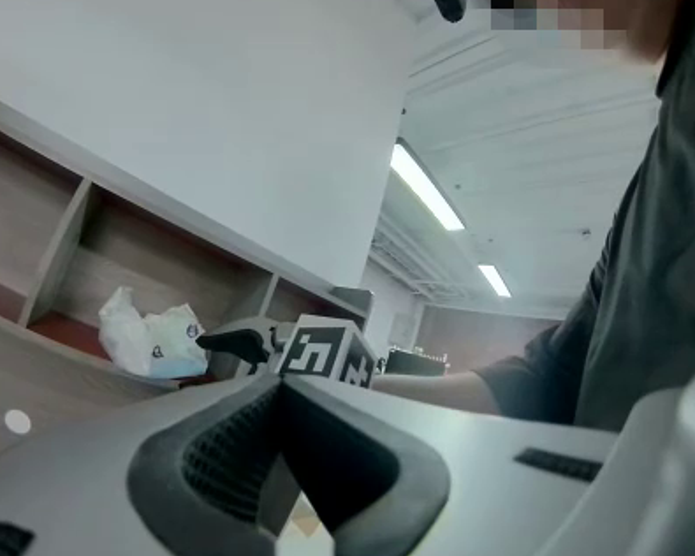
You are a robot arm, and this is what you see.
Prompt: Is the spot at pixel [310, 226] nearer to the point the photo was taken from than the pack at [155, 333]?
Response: no

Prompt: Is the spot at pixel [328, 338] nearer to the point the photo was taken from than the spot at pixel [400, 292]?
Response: yes

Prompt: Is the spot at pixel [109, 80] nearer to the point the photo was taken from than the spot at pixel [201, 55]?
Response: yes

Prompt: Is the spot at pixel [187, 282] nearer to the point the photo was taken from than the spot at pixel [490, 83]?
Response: yes

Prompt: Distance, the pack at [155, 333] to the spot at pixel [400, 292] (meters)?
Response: 5.044 m

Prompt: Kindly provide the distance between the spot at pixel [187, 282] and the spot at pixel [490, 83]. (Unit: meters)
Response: 2.030 m

